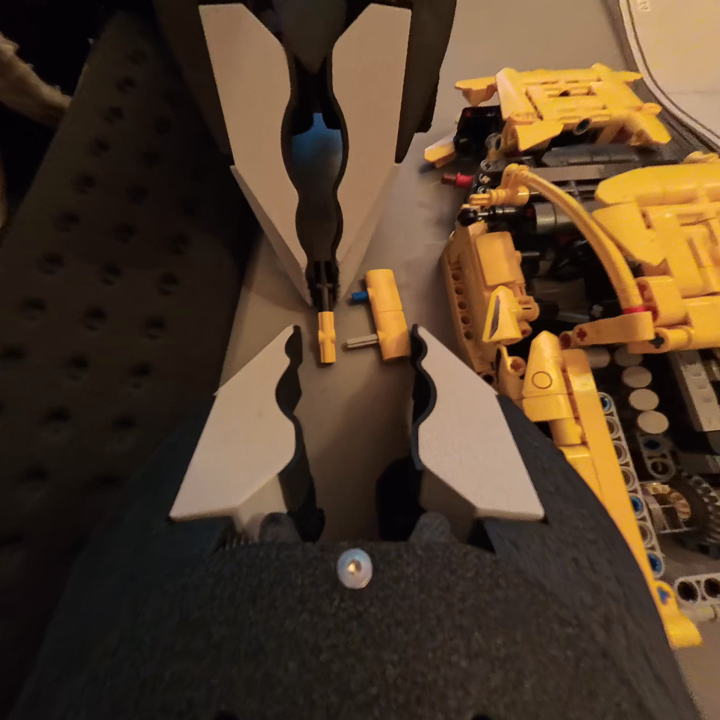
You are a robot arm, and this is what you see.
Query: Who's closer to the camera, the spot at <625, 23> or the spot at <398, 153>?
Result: the spot at <398, 153>
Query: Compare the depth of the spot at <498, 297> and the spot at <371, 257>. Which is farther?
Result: the spot at <371, 257>
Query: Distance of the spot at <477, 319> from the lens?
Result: approx. 134 millimeters
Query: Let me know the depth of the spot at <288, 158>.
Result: approx. 120 millimeters
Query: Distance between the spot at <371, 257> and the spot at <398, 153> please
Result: approx. 57 millimeters
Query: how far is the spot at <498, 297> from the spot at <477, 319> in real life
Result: approx. 20 millimeters
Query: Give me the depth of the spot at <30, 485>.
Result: approx. 111 millimeters
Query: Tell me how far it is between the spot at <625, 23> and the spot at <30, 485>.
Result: approx. 425 millimeters
